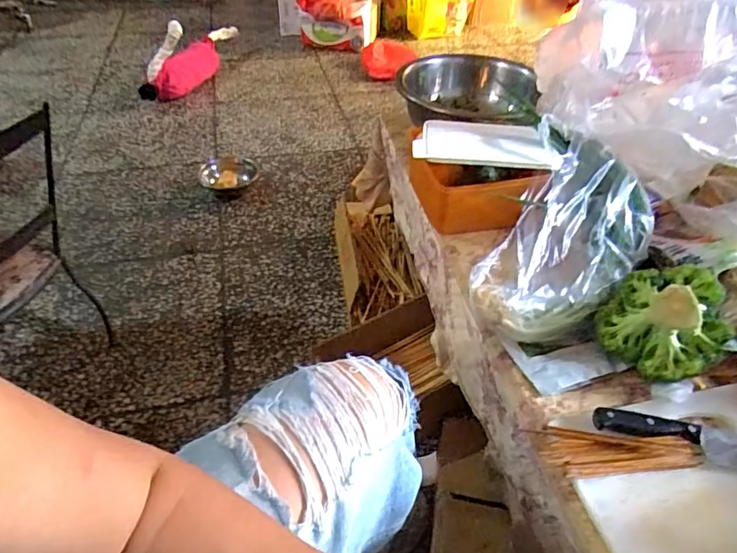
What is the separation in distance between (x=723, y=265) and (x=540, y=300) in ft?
0.939

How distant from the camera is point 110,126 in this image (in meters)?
1.837

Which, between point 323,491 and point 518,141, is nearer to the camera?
point 323,491

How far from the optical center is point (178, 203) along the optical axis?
1511 millimetres

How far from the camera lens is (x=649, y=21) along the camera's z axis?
72.0cm

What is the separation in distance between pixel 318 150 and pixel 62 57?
4.839 feet

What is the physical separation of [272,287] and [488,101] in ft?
2.197

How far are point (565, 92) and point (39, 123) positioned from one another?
0.801 m

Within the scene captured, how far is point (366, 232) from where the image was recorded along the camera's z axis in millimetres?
1267

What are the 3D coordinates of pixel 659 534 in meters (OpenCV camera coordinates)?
(0.260, 0.230, 0.450)

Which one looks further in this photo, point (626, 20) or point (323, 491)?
point (626, 20)

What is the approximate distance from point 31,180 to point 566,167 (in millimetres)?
1630

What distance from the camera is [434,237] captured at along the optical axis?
0.802m

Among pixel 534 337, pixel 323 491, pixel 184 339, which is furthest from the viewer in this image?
pixel 184 339

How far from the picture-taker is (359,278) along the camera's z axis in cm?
113.0

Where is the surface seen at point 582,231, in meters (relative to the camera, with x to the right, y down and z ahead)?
(0.287, -0.060, 0.673)

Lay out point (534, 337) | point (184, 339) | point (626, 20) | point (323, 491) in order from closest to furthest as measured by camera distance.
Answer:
point (323, 491) < point (534, 337) < point (626, 20) < point (184, 339)

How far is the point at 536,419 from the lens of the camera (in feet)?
1.782

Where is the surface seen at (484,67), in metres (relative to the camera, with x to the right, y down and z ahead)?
(0.248, -0.446, 1.075)

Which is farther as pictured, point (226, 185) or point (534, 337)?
point (226, 185)

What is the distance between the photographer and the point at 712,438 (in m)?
0.515

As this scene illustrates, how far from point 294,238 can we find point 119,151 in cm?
74.9

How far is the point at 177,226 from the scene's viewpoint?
1433 mm
